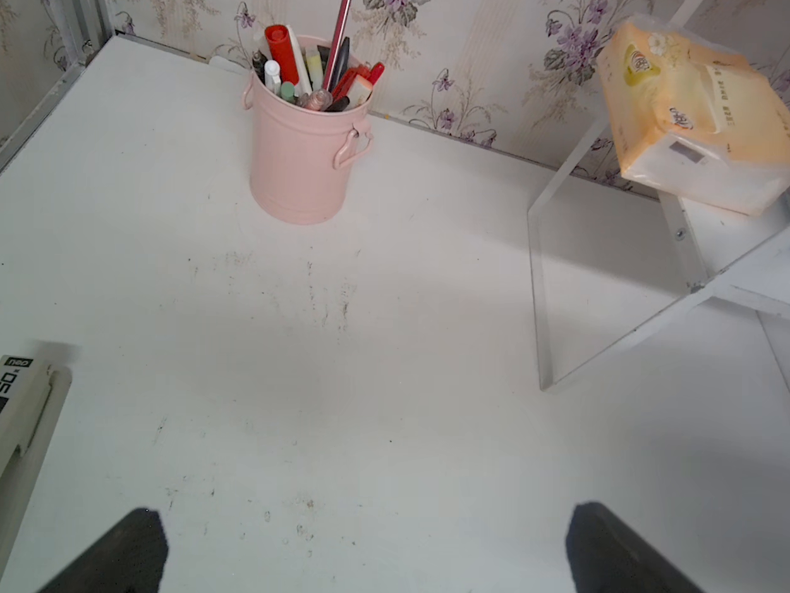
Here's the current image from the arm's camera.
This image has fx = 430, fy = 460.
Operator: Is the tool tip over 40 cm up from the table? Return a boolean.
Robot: False
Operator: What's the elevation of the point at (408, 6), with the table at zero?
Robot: Its height is 10.4 cm.
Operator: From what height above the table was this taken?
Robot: It's 30.7 cm up.
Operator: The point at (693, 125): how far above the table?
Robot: It's 19.9 cm up.
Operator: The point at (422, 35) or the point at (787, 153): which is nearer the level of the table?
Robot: The point at (422, 35) is lower.
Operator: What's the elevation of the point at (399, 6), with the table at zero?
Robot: Its height is 10.1 cm.
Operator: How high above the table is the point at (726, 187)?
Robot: It's 18.2 cm up.
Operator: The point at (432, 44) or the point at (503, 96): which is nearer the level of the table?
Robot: The point at (503, 96) is lower.
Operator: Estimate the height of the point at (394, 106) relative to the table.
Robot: Its height is 0.0 cm.
